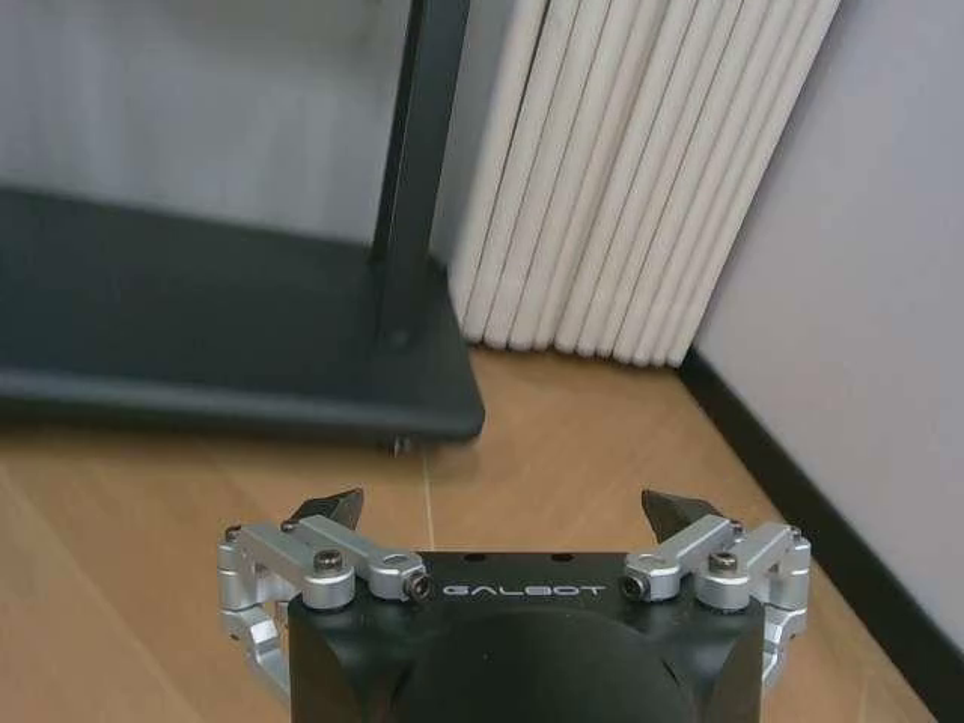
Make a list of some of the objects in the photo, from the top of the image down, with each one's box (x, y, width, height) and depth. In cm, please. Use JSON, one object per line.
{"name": "white radiator", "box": [450, 0, 389, 365], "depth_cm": 72.6}
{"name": "black metal rack", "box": [0, 0, 484, 440], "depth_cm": 56.5}

